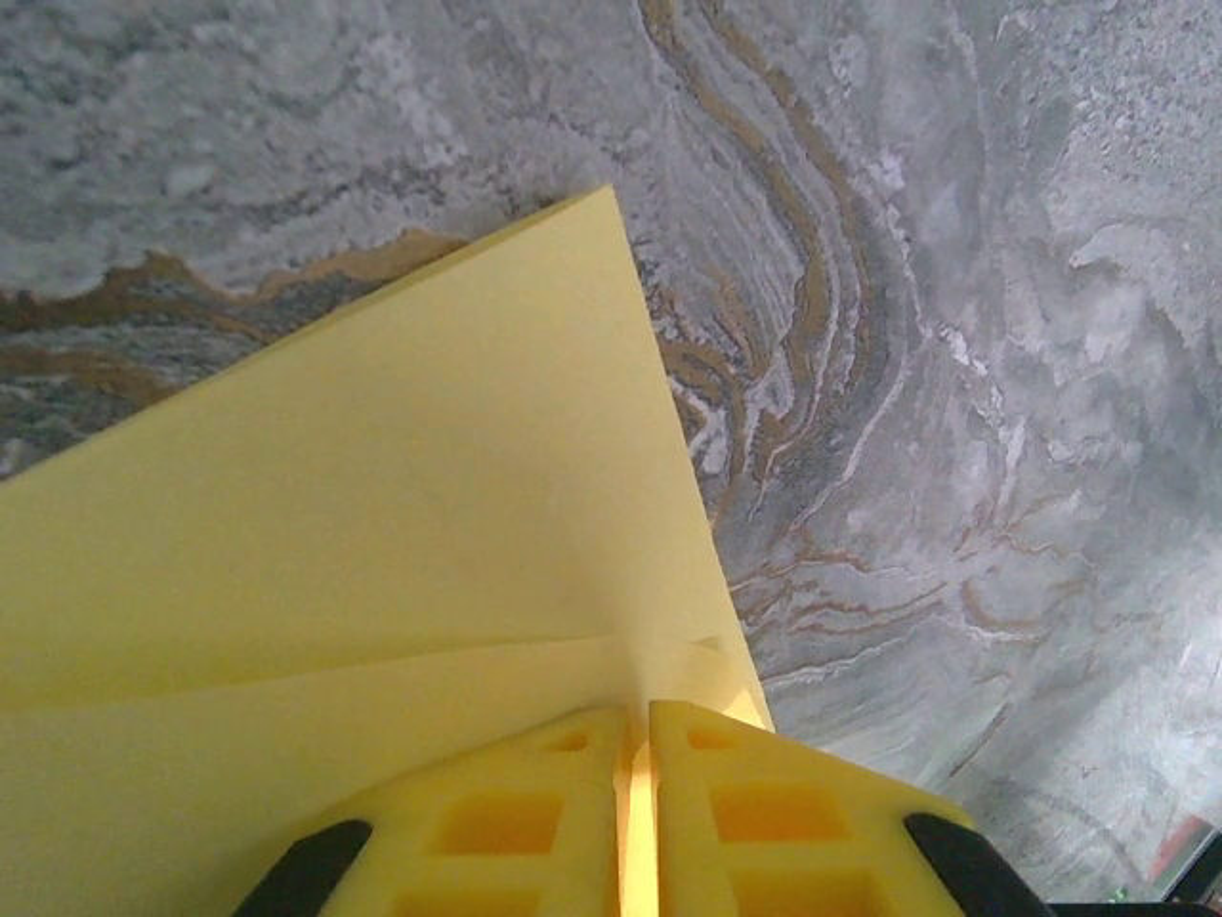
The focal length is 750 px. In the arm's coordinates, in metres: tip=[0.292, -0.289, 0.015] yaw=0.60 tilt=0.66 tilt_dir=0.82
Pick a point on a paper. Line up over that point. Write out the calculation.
Paper: at (409, 539)
Spot straight below the gripper: (624, 735)
Offset right in the image ≈ -0.025 m
Offset up in the image ≈ 0.034 m
Image right, in the arm's axes = (cos(yaw), sin(yaw)) = (cos(0.60), sin(0.60)) = (0.825, 0.565)
Image up, in the arm's axes = (-sin(yaw), cos(yaw)) = (-0.565, 0.825)
Move = offset right × image right + offset up × image up = -0.025 × (0.825, 0.565) + 0.034 × (-0.565, 0.825) = (-0.040, 0.014) m
Target = tip + move = (0.292, -0.289) + (-0.040, 0.014) = (0.252, -0.275) m
Length of the move = √((-0.040)² + 0.014²) = 0.042 m
Lined up to begin with (within 0.02 m)? 0.042 ≥ 0.02, so no
